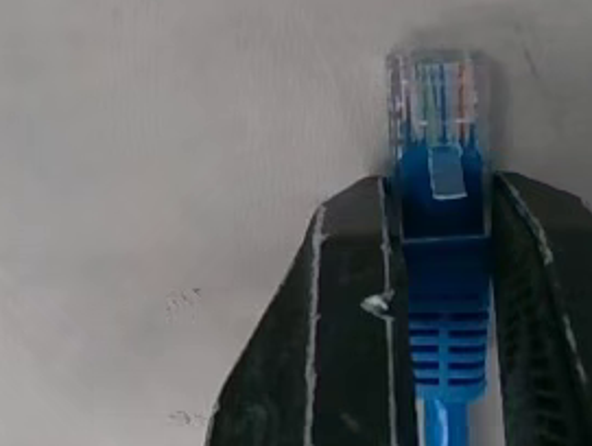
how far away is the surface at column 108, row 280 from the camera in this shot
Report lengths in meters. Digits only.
0.107

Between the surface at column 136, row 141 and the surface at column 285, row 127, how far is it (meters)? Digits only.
0.017

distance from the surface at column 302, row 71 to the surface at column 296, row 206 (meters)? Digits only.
0.016

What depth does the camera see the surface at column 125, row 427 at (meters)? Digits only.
0.116

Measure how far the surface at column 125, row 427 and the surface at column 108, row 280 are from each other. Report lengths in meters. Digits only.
0.021

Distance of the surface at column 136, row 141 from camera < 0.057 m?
no

